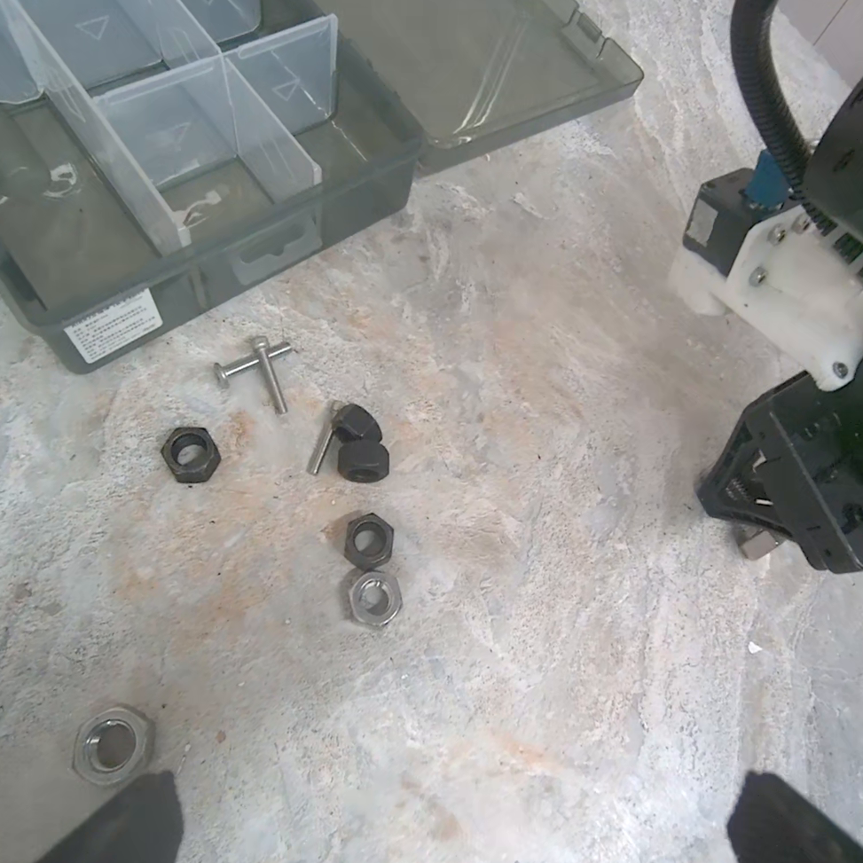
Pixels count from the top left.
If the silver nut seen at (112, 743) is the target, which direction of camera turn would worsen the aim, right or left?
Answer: right
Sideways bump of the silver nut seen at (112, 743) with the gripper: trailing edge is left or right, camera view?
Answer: right
